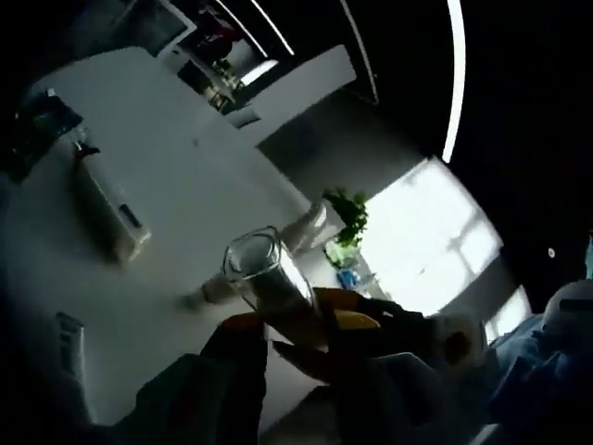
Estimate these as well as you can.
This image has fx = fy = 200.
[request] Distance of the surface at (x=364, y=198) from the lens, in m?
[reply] 1.2 meters
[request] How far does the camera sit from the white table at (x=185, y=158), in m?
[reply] 0.4 meters
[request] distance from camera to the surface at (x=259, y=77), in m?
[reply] 2.6 meters
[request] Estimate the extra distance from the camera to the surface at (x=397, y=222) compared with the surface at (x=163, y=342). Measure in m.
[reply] 2.3 meters
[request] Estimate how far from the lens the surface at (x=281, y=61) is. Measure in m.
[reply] 2.5 meters
